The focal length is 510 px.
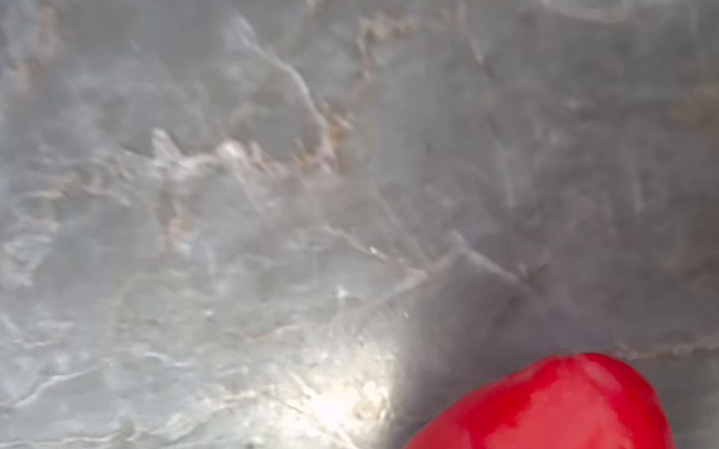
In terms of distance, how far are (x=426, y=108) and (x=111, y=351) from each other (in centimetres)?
8.4

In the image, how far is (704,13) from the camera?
0.249 feet

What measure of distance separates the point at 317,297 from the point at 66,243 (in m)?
0.053

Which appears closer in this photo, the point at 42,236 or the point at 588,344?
the point at 588,344

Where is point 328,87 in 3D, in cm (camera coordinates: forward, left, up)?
(9.8, 0.4, 2.2)

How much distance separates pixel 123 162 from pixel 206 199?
0.67 inches

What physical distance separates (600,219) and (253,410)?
8.1 cm

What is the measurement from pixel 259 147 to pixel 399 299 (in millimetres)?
37

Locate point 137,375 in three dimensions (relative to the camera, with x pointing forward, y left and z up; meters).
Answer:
(0.122, 0.046, -0.031)

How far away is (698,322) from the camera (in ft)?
0.267

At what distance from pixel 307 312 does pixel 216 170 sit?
0.098 feet

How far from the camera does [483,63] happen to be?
3.49 inches

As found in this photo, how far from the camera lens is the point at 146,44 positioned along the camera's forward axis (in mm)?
108

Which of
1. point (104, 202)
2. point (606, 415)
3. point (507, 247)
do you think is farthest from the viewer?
point (104, 202)

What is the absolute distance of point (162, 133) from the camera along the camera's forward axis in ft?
0.362

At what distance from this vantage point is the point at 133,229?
0.116m

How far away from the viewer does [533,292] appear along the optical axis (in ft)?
0.298

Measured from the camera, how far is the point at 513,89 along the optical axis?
0.087 meters

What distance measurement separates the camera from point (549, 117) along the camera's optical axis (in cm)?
8.6

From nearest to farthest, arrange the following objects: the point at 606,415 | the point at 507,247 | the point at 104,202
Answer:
the point at 606,415 → the point at 507,247 → the point at 104,202

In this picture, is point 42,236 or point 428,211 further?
point 42,236

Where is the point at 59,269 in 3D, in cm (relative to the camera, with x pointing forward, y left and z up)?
(12.3, 6.0, -1.0)
